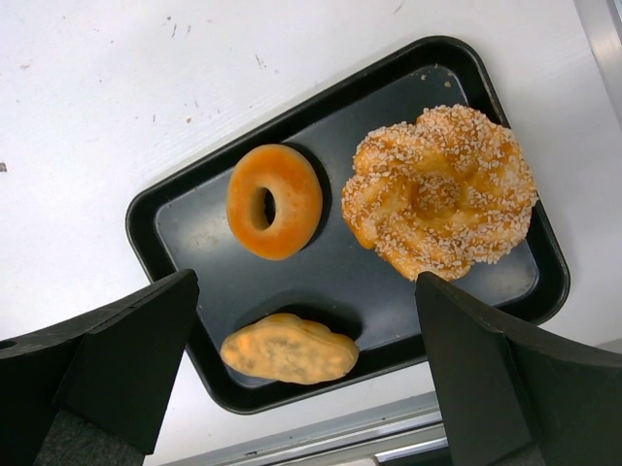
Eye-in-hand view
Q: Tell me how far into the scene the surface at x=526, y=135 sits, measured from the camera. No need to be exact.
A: 30 centimeters
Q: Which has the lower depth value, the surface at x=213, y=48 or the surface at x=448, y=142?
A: the surface at x=448, y=142
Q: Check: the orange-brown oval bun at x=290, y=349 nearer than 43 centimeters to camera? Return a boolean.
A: true
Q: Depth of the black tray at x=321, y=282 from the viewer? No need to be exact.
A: 35 centimeters
